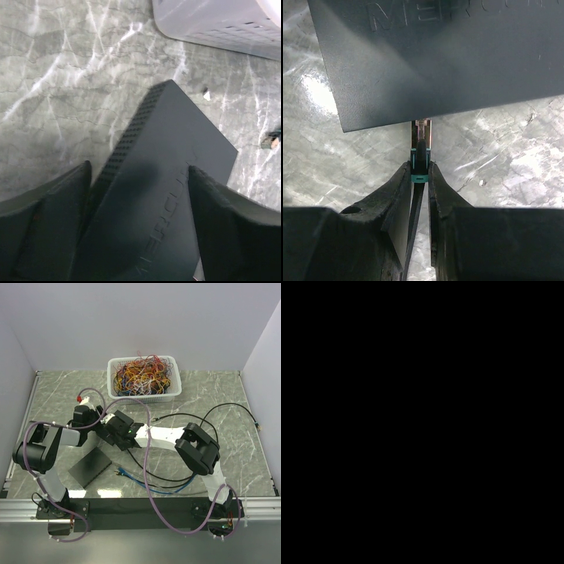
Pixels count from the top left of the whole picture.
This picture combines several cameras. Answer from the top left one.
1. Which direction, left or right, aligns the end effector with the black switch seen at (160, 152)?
right
